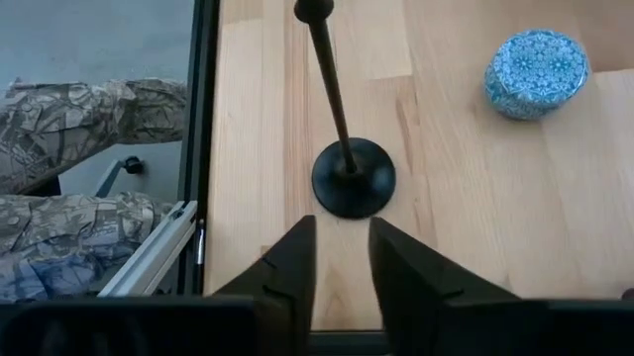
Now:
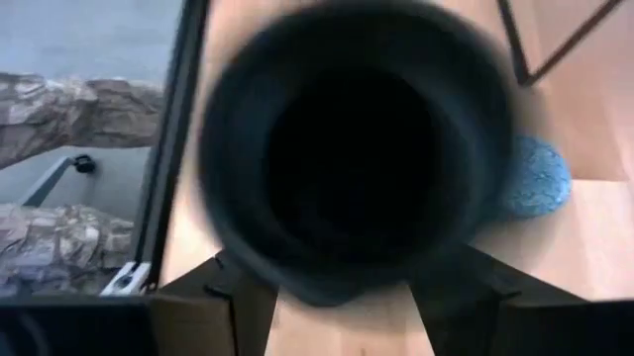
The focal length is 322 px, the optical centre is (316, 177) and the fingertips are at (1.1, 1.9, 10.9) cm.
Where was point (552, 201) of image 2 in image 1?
[570, 87]
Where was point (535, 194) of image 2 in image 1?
[553, 82]
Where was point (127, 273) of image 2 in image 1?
[179, 208]
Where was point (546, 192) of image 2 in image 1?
[564, 79]
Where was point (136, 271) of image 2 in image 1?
[186, 207]
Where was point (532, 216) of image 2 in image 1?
[551, 104]
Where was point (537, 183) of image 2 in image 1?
[554, 72]
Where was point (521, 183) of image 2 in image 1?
[537, 75]
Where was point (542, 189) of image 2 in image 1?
[559, 77]
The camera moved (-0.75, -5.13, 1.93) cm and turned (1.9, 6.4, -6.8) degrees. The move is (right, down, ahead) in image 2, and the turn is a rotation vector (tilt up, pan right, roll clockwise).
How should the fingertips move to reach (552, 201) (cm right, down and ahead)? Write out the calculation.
Match in image 1: (570, 87)
Lens distortion: small
Without the rotation = (570, 87) rotated by (-1.9, -6.4, 6.8) degrees = (522, 131)
Shift in y = 131 − 201 = -70 px
Pixels from centre = 131 − 177 = -46 px
Depth = (focal length × move down − pixels from centre × move ahead) / shift = (322 × (-5.13) − (-46) × 1.93) / (-70) = (-1651.86 − (-88.78)) / (-70) = -1563.08 / (-70) = 22.3 cm
Right of the camera ≈ 16.6 cm
Down from the camera ≈ 1.6 cm
Offset = (right, down, depth) − fingertips = (16.6, 1.6, 22.3) − (1.1, 1.9, 10.9) = (15.5, -0.3, 11.4) cm
Between the fingers? no
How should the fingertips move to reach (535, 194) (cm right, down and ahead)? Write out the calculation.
Match in image 1: (553, 82)
Lens distortion: small
Without the rotation = (553, 82) rotated by (-1.9, -6.4, 6.8) degrees = (508, 124)
Shift in y = 124 − 194 = -70 px
Pixels from centre = 124 − 177 = -53 px
Depth = (focal length × move down − pixels from centre × move ahead) / shift = (322 × (-5.13) − (-53) × 1.93) / (-70) = (-1651.86 − (-102.29)) / (-70) = -1549.57 / (-70) = 22.1 cm
Right of the camera ≈ 15.3 cm
Down from the camera ≈ 1.2 cm
Offset = (right, down, depth) − fingertips = (15.3, 1.2, 22.1) − (1.1, 1.9, 10.9) = (14.2, -0.7, 11.2) cm
Between the fingers? no
